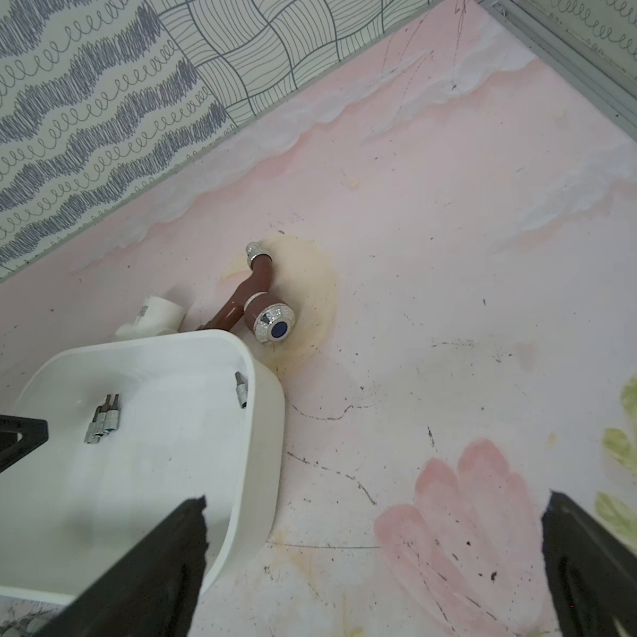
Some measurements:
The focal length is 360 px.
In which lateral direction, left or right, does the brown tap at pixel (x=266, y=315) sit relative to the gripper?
Left

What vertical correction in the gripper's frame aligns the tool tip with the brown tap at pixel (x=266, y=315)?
Down: 4.8 cm

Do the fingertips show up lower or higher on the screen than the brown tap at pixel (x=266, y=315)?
Lower

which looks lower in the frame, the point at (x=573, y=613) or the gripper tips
The point at (x=573, y=613)

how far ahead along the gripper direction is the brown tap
20.1 cm

